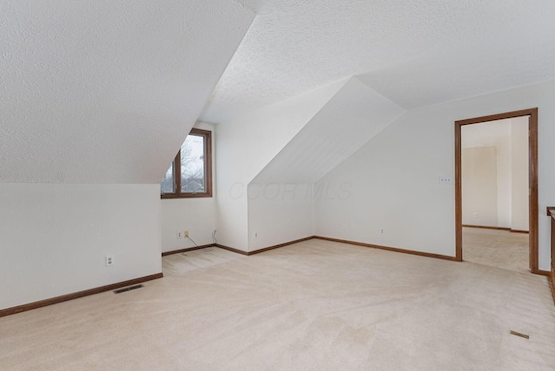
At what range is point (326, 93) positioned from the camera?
123 inches

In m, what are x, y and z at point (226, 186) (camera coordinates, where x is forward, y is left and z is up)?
(4.60, 0.88, -0.02)

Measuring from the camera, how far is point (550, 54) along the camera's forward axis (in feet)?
7.74

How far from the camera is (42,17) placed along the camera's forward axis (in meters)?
1.45

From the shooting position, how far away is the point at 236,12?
5.65 feet

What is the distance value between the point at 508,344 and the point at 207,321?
219 centimetres

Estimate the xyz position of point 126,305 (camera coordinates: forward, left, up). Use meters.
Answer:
(2.49, 1.40, -1.12)

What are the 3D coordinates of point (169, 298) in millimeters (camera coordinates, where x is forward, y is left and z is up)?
(2605, 1046, -1112)

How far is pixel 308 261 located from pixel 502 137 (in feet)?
18.5

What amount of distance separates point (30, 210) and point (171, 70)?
1.93 metres

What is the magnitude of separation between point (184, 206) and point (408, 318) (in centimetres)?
360

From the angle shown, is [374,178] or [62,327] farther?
[374,178]

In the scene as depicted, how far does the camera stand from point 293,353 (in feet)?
5.56

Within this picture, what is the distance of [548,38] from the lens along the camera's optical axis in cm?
210

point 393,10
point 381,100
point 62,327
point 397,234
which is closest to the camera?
point 393,10

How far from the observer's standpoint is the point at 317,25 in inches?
76.6

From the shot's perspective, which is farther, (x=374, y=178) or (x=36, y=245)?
(x=374, y=178)

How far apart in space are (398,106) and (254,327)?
356 centimetres

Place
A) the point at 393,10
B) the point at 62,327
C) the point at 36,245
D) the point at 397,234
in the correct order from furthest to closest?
the point at 397,234 → the point at 36,245 → the point at 62,327 → the point at 393,10

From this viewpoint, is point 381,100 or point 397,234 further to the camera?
point 397,234

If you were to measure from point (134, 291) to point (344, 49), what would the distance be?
316 cm

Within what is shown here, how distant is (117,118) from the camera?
2224 millimetres

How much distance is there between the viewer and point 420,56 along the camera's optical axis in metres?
2.40
